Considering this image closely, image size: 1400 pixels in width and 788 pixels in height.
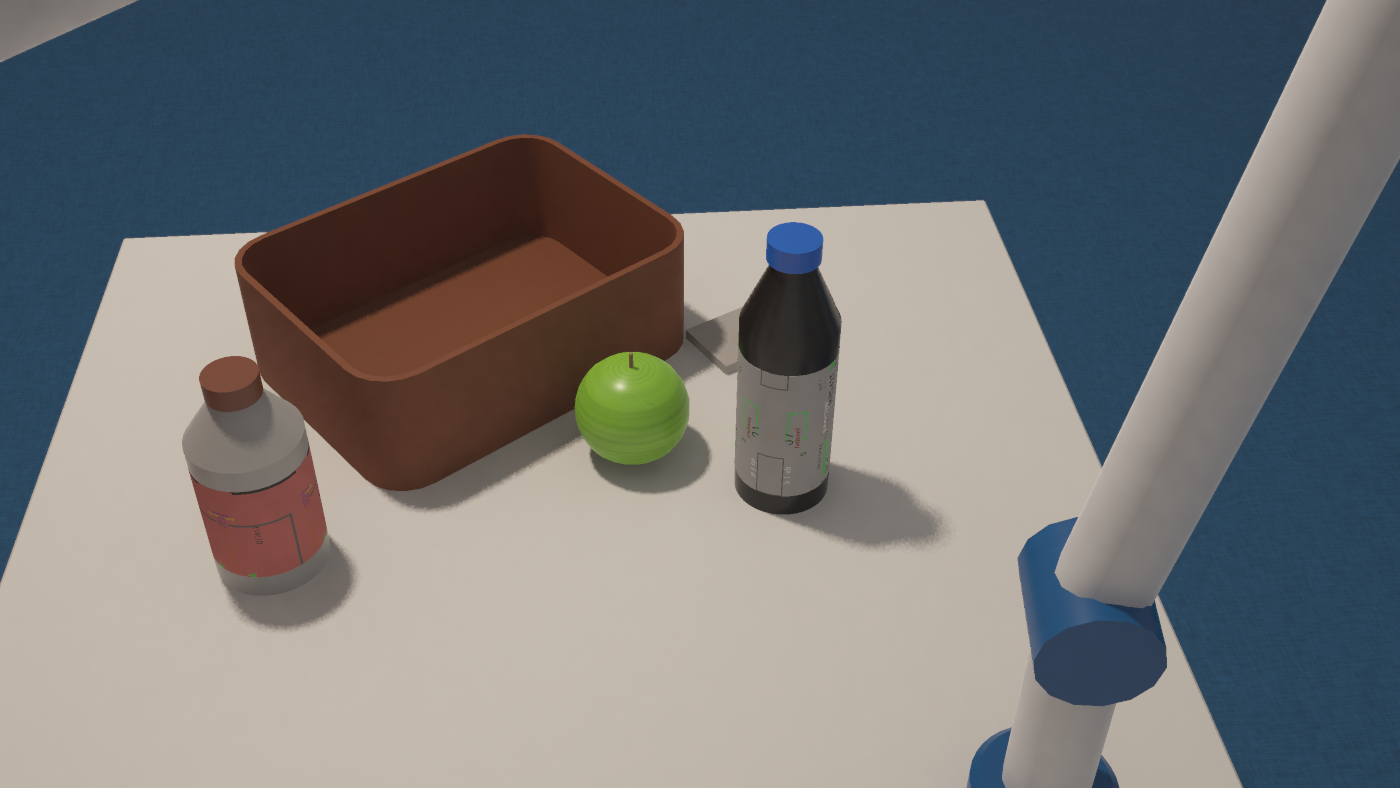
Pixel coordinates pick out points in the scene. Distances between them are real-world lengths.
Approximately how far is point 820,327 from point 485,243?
0.36 m

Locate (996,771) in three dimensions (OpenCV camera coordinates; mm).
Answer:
(139, 177, 706)

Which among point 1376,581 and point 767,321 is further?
point 1376,581

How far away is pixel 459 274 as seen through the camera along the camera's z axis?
1066 mm

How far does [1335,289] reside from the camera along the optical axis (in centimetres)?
239.9

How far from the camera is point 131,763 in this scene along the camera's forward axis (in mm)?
747

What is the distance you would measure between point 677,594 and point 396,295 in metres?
0.34

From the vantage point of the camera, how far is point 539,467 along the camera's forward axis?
91.6 cm

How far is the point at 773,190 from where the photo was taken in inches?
102.89

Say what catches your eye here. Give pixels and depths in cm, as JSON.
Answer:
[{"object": "bottle", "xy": [255, 482], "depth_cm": 78.2}]

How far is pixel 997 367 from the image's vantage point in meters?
0.99

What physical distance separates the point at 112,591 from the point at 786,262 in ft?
1.36

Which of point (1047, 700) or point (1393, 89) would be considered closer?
point (1393, 89)

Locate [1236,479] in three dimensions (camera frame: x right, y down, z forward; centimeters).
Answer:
(73.4, 11.7, 205.6)

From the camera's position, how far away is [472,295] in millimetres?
1047

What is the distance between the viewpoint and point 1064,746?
654 millimetres

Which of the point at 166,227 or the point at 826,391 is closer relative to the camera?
the point at 826,391

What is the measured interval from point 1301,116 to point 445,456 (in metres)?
0.56
